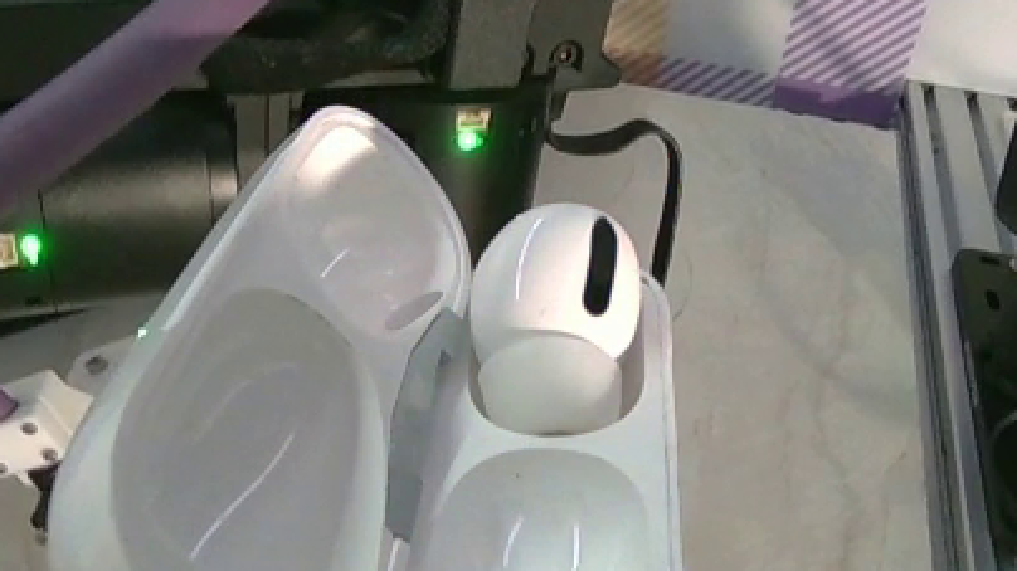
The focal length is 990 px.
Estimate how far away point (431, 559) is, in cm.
6.9
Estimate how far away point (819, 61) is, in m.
0.72
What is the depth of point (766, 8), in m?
0.71
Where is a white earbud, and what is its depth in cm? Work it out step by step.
Pixel: (555, 303)
Edge pixels: (469, 319), (638, 319)
Span in the image = 638 - 469 = 169 px
Actual span ≈ 1.5 cm
Depth = focal length · actual span / span in the image = 990 · 1.5 / 169 = 8.8 cm
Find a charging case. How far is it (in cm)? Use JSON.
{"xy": [298, 519], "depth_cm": 6.3}
